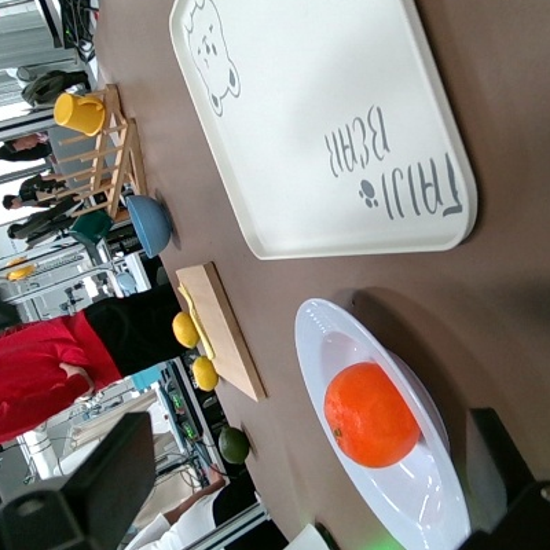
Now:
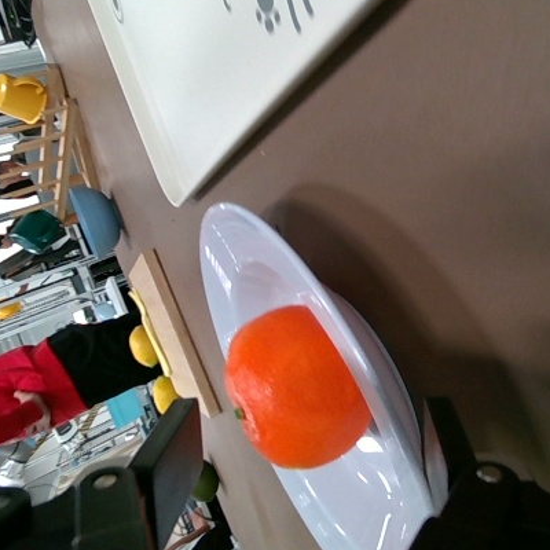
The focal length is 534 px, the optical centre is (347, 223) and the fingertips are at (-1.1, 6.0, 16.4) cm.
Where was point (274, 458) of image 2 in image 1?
[358, 458]
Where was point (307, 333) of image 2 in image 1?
[382, 386]
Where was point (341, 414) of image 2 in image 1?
[402, 437]
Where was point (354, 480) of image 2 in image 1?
[404, 475]
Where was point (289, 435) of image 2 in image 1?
[371, 447]
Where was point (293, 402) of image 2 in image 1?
[374, 429]
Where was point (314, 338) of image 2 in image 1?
[387, 390]
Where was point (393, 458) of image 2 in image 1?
[436, 463]
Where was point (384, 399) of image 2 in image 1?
[434, 430]
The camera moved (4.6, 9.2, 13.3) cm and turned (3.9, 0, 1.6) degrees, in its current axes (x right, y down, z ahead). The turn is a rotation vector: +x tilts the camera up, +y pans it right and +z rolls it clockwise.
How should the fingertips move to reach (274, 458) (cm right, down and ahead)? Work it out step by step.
Match in image 1: (358, 458)
Lens distortion: small
Without the rotation = (358, 458) rotated by (-3.9, 0, -1.6) degrees = (366, 502)
Disparity in x = 366 - 274 = 92 px
Pixels from centre = 366 - 347 = 19 px
Depth = (focal length * move right - pixels from centre * move ahead) / disparity = (534 * 4.6 - 19 * 13.3) / 92 = (2456.4 - 252.7) / 92 = 2203.7 / 92 = 24.0 cm
Right of the camera = (x - centre x) * depth / focal length = (274 - 347) * 24.0 / 534 = -3.3 cm
Down from the camera = (y - centre y) * depth / focal length = (458 - 223) * 24.0 / 534 = 10.6 cm
Offset = (right, down, depth) - fingertips = (-3.3, 10.6, 24.0) - (-1.1, 6.0, 16.4) = (-2.2, 4.6, 7.6) cm
Would closing now pinch that exact spot? no
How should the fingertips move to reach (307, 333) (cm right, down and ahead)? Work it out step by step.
Match in image 1: (382, 386)
Lens distortion: small
Without the rotation = (382, 386) rotated by (-3.9, 0, -1.6) degrees = (388, 426)
Disparity in y = 426 - 333 = 93 px
Pixels from centre = 426 - 223 = 203 px
Depth = (focal length * move down - pixels from centre * move ahead) / disparity = (534 * 9.2 - 203 * 13.3) / 93 = (4912.8 - 2699.9) / 93 = 2212.9 / 93 = 23.8 cm
Right of the camera = (x - centre x) * depth / focal length = (307 - 347) * 23.8 / 534 = -1.8 cm
Down from the camera = (y - centre y) * depth / focal length = (333 - 223) * 23.8 / 534 = 4.9 cm
Offset = (right, down, depth) - fingertips = (-1.8, 4.9, 23.8) - (-1.1, 6.0, 16.4) = (-0.7, -1.1, 7.4) cm
Would closing now pinch that exact spot? no
